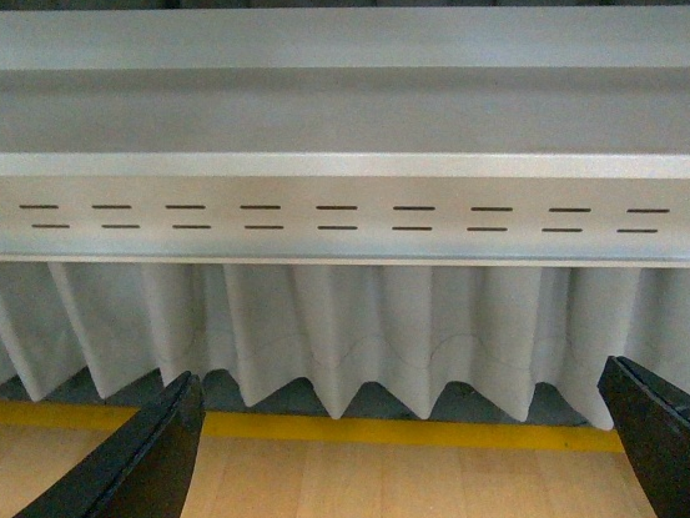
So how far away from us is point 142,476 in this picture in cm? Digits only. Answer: 8
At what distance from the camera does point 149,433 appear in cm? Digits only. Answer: 8
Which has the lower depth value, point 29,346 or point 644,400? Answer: point 644,400
